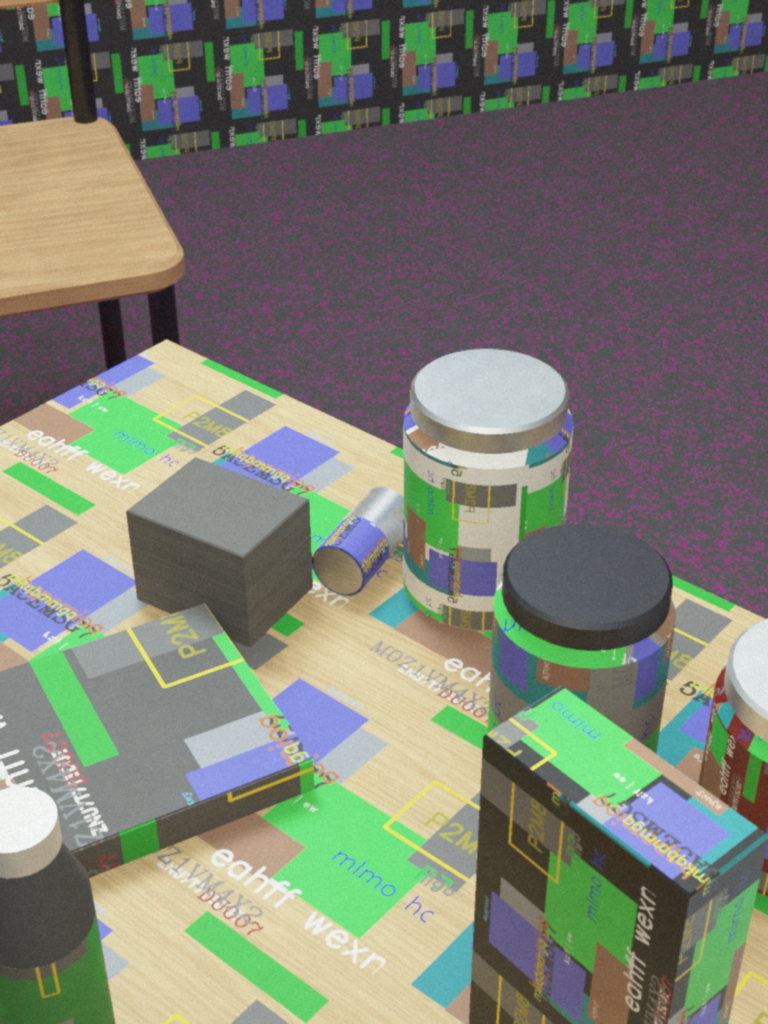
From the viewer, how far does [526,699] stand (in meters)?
0.655

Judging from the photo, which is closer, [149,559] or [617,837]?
[617,837]

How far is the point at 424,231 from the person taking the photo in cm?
258.7

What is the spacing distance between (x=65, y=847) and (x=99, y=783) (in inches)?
5.83

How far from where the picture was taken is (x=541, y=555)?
0.660m

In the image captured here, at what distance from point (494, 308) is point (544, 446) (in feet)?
5.420

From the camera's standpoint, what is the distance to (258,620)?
79.1 cm

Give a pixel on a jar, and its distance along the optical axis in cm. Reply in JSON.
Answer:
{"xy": [479, 476], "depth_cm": 73.9}

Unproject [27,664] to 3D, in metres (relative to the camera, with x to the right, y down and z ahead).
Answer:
(-0.177, 0.076, 0.755)

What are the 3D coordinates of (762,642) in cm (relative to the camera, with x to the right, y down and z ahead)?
(16.0, 5.5, 64.4)

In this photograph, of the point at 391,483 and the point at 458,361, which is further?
the point at 391,483

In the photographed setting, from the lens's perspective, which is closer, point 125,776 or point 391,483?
point 125,776

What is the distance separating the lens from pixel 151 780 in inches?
27.21

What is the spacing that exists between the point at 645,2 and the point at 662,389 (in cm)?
118.4

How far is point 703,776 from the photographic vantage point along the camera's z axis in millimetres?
666

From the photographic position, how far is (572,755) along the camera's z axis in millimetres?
501

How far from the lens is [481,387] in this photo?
758mm

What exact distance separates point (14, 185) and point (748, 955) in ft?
4.160
